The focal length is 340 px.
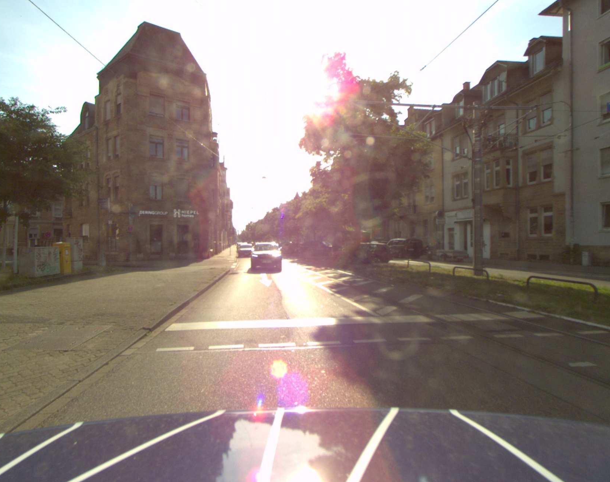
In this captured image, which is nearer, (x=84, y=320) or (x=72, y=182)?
(x=84, y=320)

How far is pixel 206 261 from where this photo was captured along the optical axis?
2753 centimetres

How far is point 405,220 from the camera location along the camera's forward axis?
3956cm

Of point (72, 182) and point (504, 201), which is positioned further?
point (504, 201)

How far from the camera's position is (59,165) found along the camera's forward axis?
1305 cm

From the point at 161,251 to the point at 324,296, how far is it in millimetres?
22063

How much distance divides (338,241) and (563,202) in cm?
1382

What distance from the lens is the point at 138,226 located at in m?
26.6

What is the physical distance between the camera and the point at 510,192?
24.5 metres

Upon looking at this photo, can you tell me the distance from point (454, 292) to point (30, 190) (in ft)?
54.6

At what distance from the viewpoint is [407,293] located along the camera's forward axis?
36.3 feet

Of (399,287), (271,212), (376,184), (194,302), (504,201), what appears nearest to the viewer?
(194,302)

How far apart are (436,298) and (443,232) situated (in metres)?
25.0

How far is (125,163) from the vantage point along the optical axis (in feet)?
86.5

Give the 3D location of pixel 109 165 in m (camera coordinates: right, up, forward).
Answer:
(-16.93, 6.49, 27.76)

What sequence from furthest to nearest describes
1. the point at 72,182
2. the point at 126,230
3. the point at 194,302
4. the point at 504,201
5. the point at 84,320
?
1. the point at 126,230
2. the point at 504,201
3. the point at 72,182
4. the point at 194,302
5. the point at 84,320

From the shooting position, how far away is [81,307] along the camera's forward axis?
296 inches

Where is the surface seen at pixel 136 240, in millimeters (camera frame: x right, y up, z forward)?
(-13839, 27, 26563)

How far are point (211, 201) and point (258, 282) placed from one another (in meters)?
20.4

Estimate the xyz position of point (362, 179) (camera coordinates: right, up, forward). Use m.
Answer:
(3.24, 3.58, 19.82)

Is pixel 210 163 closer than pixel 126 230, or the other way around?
pixel 126 230

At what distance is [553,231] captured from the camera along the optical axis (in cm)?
2199

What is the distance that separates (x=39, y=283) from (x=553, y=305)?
48.4 ft
